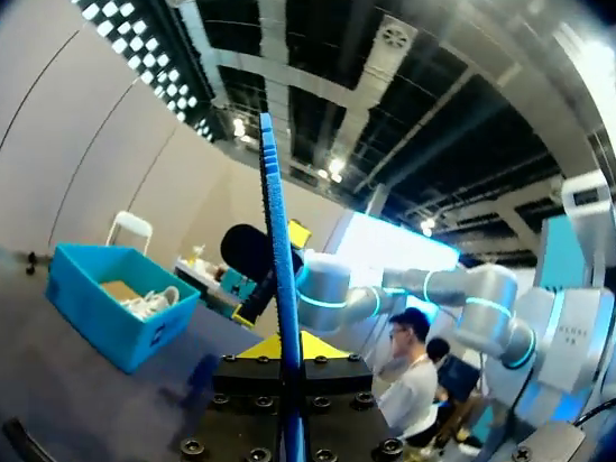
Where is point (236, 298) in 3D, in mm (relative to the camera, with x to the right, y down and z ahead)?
(-524, 497, 1637)

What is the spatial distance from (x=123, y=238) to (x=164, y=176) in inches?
31.19

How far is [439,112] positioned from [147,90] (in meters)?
4.771

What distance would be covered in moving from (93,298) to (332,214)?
227.5 centimetres

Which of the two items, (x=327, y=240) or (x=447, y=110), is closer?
(x=327, y=240)

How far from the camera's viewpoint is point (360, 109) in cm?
464.4

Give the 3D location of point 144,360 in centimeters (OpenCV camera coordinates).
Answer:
(-35.6, 28.2, 37.0)

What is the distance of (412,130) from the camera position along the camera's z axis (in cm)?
458.2

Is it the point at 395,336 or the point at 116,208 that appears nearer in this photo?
the point at 395,336

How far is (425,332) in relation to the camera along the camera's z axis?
105.6 centimetres

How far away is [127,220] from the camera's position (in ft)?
5.976

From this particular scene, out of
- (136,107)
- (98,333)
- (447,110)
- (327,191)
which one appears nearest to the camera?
(98,333)

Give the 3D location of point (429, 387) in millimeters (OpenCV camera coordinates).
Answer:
(576, 708, 814)

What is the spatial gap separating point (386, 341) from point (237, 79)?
6755mm

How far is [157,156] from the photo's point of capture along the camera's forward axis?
6.561 feet

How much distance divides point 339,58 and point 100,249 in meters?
4.872

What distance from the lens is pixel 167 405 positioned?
297 millimetres

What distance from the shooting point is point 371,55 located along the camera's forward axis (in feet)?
10.876

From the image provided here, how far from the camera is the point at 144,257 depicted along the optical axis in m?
0.655

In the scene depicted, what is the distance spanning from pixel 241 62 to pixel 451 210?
6.749 m

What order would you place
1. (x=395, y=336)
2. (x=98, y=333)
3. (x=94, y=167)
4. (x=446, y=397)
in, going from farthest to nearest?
(x=446, y=397), (x=94, y=167), (x=395, y=336), (x=98, y=333)

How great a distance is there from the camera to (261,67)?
4.494 m

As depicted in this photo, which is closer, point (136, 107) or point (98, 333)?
point (98, 333)
